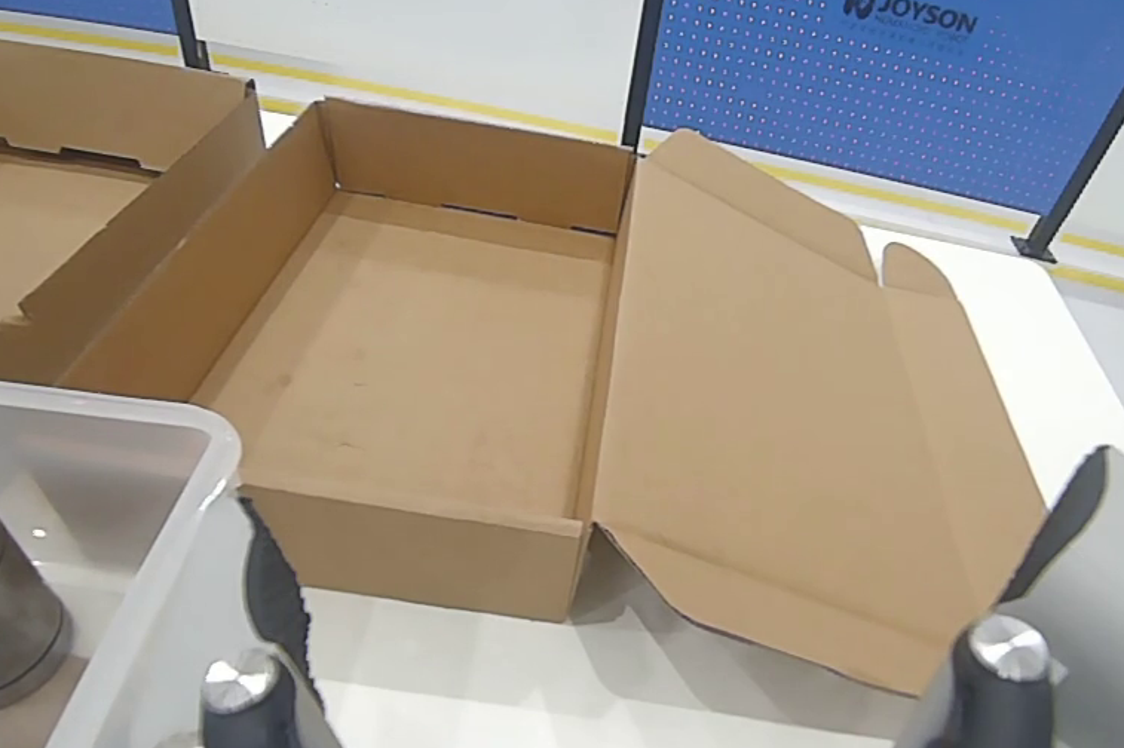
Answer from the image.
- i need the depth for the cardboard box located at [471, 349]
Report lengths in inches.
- That's 16.3 inches.
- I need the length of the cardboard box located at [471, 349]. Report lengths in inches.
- It's 19.1 inches long.
